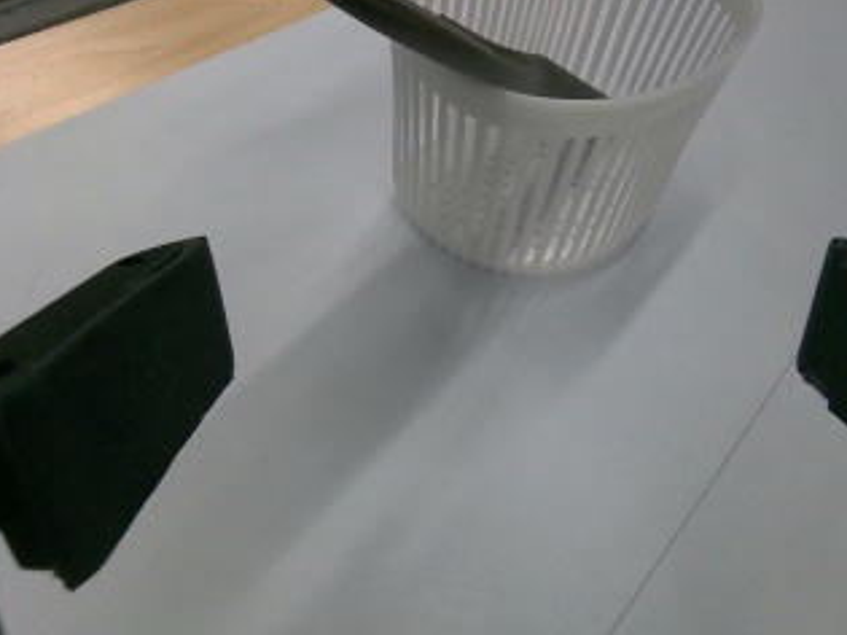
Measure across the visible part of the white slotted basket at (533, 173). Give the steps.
Actual size ≈ 10.4 cm
Opposite edges: (396, 131), (692, 131)
Size in the image = 692 − 396 = 296 px
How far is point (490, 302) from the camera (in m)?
0.235
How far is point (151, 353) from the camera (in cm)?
7.2
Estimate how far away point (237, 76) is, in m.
0.288
